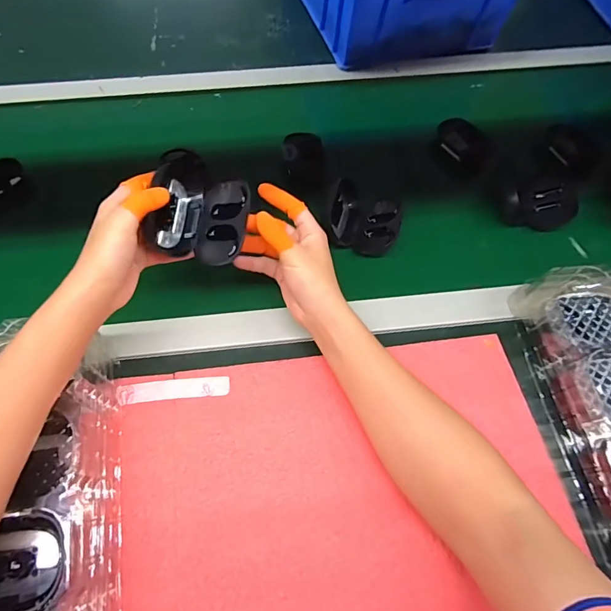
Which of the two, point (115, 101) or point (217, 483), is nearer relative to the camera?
point (217, 483)

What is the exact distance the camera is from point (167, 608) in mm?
352

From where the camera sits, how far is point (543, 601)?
0.312 metres

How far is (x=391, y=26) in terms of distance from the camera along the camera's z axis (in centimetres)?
65.3

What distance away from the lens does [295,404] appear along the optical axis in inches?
16.96

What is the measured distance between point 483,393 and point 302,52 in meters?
0.606

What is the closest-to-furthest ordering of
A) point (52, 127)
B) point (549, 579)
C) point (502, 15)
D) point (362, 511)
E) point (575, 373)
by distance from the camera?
point (549, 579), point (362, 511), point (575, 373), point (52, 127), point (502, 15)

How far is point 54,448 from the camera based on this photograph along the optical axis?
338 mm

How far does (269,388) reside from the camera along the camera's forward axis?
0.435 m

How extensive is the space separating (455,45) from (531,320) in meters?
0.518

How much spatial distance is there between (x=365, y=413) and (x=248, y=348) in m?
0.140

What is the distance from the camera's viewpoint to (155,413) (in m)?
0.414

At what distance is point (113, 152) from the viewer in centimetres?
60.1

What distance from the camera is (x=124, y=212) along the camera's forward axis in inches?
12.72

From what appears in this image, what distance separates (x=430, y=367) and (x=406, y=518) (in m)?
0.150

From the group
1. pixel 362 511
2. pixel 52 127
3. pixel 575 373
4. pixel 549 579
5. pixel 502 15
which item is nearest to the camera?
pixel 549 579

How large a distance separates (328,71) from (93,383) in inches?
23.80

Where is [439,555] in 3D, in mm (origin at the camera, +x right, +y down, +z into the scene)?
(112, 214, 392)

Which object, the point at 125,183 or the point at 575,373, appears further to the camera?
the point at 575,373

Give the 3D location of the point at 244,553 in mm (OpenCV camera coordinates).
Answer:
(-56, 214, 375)

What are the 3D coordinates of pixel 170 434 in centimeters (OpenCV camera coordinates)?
(-13.5, 12.5, 40.7)

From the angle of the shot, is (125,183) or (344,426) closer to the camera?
(125,183)

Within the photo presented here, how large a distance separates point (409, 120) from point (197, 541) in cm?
76.4
